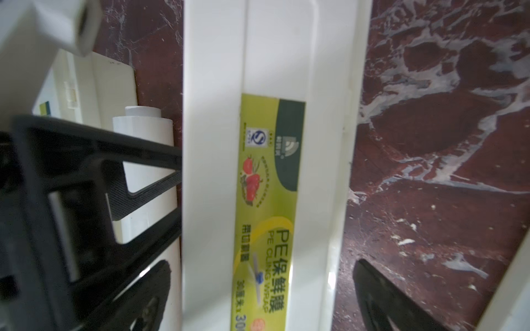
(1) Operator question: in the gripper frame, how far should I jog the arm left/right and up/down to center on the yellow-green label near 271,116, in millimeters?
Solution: You'd move 4 mm to the right and 70 mm up.
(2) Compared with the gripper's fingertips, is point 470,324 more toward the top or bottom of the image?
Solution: Point 470,324 is closer to the bottom edge than the gripper's fingertips.
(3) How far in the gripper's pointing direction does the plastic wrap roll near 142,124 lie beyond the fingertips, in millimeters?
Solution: Around 150 mm forward.
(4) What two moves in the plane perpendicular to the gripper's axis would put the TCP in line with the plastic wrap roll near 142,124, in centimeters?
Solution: The in-plane displacement from the gripper axis to the plastic wrap roll near 142,124 amounts to 14.0 cm to the left and 2.8 cm up.
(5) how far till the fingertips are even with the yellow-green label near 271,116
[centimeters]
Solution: Around 1.3 cm forward.
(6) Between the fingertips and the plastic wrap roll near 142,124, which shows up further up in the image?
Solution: In the image, the plastic wrap roll near 142,124 appears further up.
